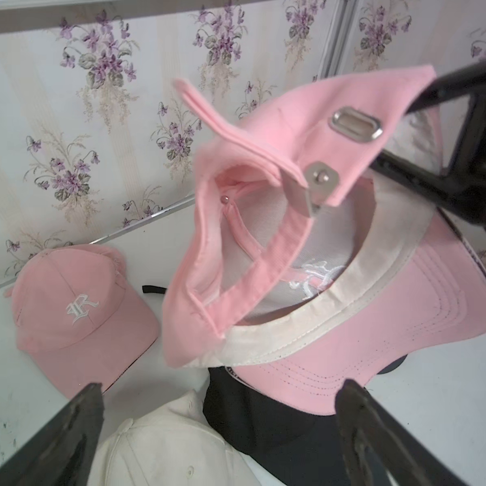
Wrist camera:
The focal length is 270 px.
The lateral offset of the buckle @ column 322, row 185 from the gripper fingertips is forty-three millimetres right.
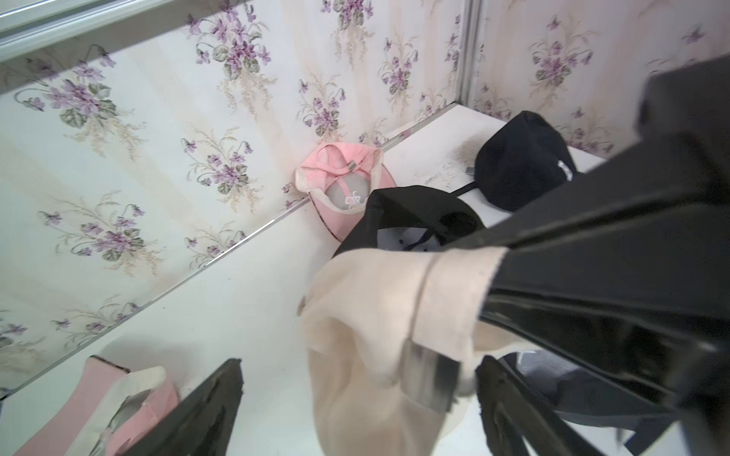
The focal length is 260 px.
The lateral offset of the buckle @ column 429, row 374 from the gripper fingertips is twenty-two millimetres right.
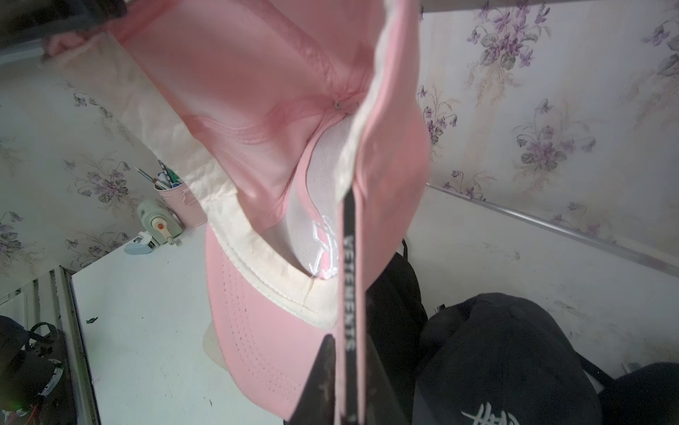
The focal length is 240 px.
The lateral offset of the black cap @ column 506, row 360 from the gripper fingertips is one hundred seventy-six millimetres right.
